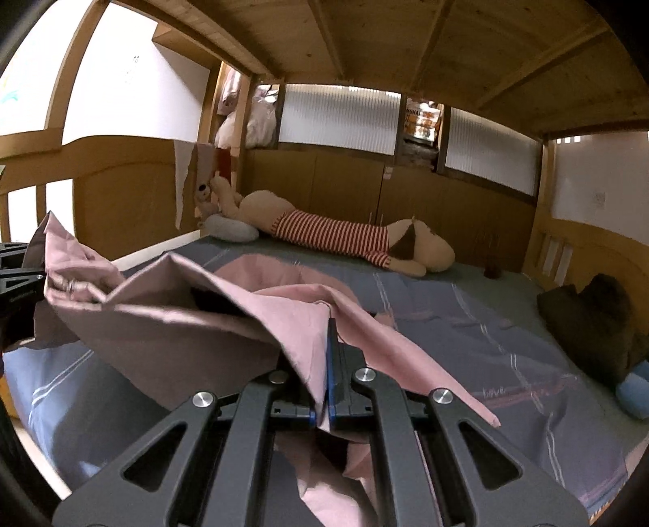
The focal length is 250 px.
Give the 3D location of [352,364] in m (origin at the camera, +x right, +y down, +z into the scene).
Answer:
(0.012, 0.038, 0.088)

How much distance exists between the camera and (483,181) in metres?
1.211

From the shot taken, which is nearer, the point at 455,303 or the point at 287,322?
the point at 287,322

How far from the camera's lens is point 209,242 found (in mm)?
1061

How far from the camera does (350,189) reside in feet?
4.426

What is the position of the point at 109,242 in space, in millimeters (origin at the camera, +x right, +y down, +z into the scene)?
(-727, -71, 625)

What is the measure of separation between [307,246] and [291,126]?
798 millimetres

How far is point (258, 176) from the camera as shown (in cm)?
141.0

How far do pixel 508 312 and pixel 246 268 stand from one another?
2.999 ft

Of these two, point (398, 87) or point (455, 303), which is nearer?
point (455, 303)

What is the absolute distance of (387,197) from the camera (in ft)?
4.346

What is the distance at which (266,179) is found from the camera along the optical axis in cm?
140.7

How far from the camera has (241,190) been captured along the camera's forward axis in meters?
1.439

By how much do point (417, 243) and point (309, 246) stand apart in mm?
484

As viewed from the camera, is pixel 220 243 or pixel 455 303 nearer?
pixel 455 303

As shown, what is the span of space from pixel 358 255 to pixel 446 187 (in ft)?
2.250

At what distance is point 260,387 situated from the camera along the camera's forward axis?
7.1 centimetres
